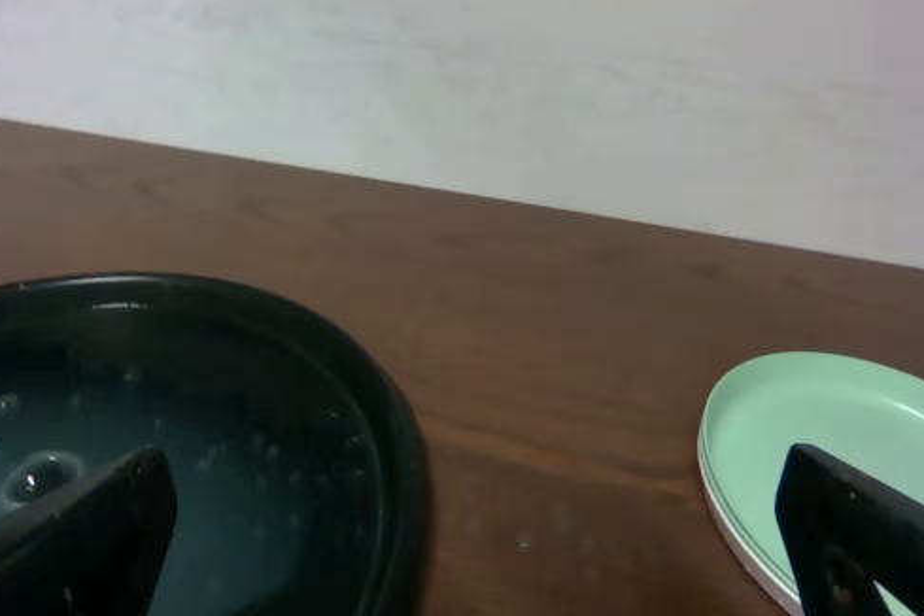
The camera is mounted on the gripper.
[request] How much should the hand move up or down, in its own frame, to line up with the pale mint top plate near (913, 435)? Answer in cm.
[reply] down 15.3 cm
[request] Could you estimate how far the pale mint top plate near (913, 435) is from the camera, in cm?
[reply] around 34.0 cm
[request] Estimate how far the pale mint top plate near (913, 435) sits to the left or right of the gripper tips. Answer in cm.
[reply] right 25.0 cm
